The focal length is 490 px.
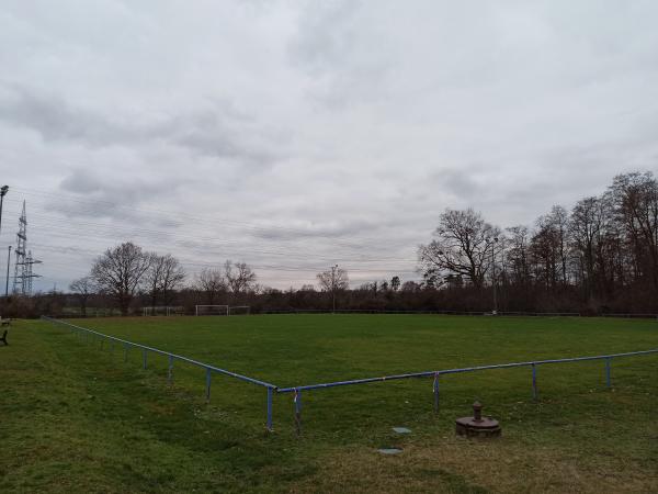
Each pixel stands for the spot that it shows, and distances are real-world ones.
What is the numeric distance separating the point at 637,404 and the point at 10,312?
7265cm

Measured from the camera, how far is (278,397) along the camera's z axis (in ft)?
41.2

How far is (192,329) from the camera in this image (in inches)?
1499

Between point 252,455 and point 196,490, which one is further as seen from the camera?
point 252,455

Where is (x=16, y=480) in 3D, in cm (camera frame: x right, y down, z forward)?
(-372, 278, 584)

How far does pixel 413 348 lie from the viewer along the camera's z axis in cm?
2359

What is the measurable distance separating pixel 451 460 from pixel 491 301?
2744 inches

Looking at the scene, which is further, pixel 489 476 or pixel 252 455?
pixel 252 455

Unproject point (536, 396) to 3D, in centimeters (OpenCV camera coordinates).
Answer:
(509, 367, 1201)

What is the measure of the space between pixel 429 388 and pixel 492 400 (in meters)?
2.08

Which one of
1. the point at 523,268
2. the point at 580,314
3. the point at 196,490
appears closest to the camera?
the point at 196,490

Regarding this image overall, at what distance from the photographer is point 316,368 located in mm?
17109

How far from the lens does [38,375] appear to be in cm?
1430

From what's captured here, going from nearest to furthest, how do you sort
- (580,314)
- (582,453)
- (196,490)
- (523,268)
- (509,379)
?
(196,490)
(582,453)
(509,379)
(580,314)
(523,268)

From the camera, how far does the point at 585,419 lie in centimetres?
995

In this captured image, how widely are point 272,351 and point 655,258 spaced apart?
166ft

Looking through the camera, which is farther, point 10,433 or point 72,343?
point 72,343

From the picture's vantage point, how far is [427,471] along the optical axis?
6.65 metres

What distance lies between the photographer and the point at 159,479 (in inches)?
256

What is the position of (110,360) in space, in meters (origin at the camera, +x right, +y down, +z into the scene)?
(-8.54, 4.43, 19.12)

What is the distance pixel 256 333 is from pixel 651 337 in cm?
2481

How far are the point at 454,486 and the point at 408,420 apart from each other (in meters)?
3.90

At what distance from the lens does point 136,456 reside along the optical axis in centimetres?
747
